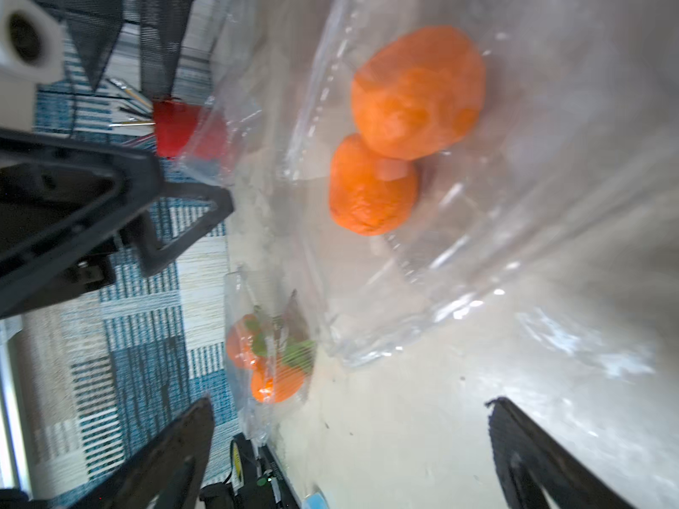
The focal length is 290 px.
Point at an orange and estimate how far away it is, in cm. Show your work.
Location: (372, 183)
Edge pixels: (330, 170), (410, 213)
Span in pixels = √((410 − 330)² + (213 − 170)²) = 91 px
Actual span ≈ 5.3 cm
Depth = focal length × actual span ÷ span in pixels = 290 × 5.3 ÷ 91 = 16.9 cm
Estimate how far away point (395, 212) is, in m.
0.17
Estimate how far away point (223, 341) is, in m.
0.74
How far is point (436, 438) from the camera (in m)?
0.20
